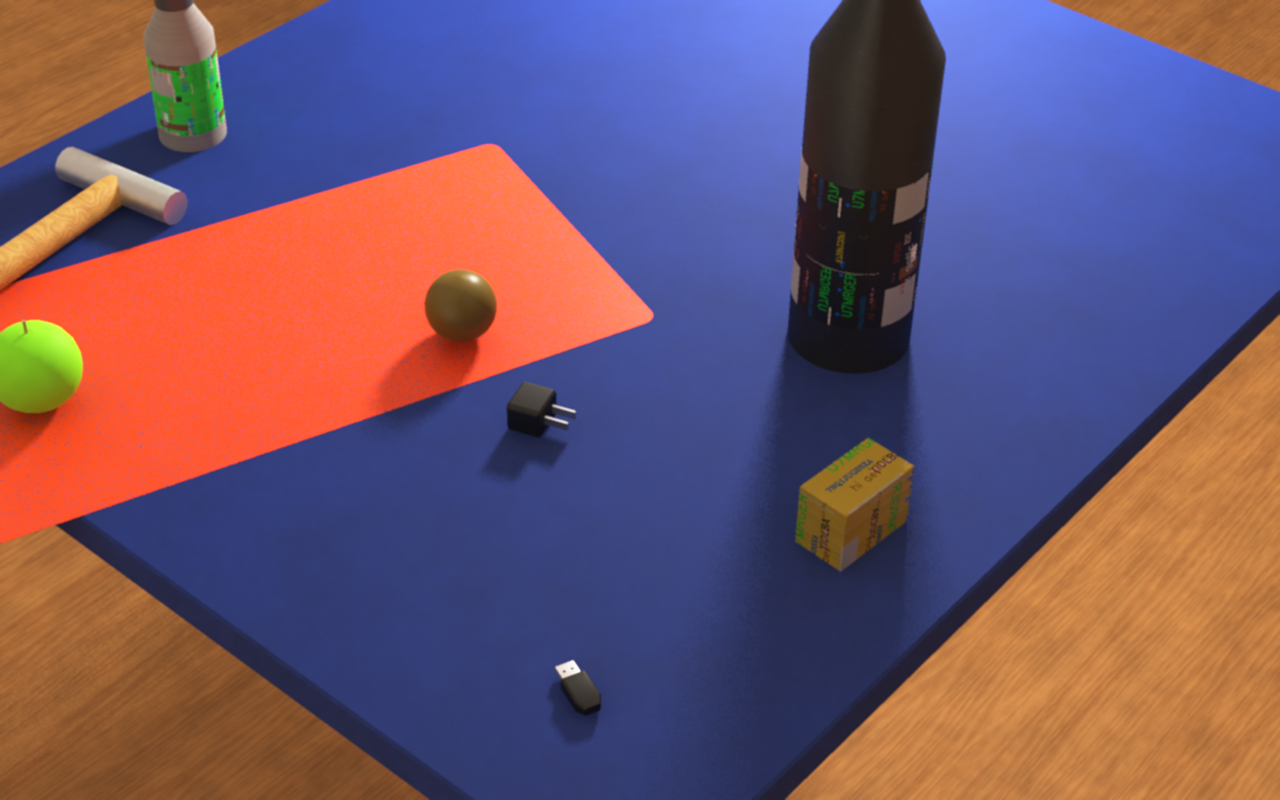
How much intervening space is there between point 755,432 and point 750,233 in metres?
0.230

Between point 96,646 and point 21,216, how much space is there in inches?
41.64

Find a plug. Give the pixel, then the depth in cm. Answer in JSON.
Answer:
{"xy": [579, 689], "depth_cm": 122.7}

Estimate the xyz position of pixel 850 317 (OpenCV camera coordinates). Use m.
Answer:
(0.145, -0.057, 1.437)

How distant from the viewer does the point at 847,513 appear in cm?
128.8

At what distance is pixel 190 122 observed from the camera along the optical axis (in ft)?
5.413

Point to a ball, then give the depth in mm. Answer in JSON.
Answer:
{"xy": [460, 305], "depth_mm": 1453}

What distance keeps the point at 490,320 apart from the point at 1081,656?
131.4cm

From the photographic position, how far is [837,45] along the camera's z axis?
1326 millimetres

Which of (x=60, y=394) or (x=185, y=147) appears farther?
(x=185, y=147)

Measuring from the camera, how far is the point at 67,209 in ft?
5.119

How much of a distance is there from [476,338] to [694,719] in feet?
1.225

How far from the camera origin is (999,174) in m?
1.662

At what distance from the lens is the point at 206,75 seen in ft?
5.358

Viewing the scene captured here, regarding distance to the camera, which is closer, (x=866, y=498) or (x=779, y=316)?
(x=866, y=498)

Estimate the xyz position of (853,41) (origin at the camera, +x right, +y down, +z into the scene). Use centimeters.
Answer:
(13.4, -22.6, 131.8)

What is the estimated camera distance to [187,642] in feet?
8.358

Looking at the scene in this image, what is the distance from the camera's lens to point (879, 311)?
1436mm

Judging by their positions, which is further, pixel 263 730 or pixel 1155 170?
pixel 263 730
